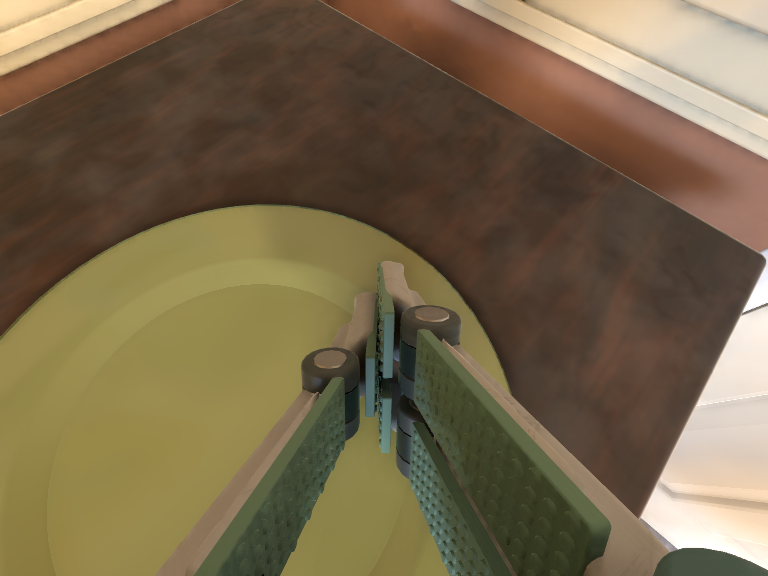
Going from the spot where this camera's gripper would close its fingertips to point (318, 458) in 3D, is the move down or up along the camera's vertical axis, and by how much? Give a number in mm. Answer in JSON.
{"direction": "down", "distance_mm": 25}

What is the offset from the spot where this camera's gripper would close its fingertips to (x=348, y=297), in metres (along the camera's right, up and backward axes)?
(-0.020, 0.015, -0.049)

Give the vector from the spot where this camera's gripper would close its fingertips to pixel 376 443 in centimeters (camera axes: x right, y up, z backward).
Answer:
(-0.1, -6.2, -1.6)

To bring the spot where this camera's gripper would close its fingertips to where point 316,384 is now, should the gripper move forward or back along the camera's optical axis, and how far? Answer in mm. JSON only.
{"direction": "back", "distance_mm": 61}

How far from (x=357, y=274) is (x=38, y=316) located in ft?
0.62

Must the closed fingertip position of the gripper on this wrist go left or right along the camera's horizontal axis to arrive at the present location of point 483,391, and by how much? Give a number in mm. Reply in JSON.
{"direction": "right", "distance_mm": 25}

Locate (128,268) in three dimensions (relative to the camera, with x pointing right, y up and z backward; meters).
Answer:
(-0.161, 0.012, -0.225)

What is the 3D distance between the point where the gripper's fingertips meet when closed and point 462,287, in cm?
8.7

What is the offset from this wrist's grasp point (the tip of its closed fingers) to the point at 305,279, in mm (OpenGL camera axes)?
(-48, 27, -54)

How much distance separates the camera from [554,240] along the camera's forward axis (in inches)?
10.07

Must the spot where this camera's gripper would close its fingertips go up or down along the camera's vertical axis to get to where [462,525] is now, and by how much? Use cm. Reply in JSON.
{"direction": "down", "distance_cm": 3.6}

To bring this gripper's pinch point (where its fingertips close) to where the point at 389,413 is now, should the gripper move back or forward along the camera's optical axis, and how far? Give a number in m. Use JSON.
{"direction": "back", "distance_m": 0.041}

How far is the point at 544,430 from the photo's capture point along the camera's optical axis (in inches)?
2.98

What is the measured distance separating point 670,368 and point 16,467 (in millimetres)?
362

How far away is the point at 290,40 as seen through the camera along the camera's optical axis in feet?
1.15

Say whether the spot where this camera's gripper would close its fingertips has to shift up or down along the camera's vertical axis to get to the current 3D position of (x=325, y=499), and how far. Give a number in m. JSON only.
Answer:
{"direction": "down", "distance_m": 0.085}

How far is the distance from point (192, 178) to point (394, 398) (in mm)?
235

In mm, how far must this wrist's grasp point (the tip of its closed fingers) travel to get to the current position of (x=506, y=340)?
93

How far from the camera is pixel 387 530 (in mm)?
173

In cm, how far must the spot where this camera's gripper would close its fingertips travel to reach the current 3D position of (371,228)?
9.2
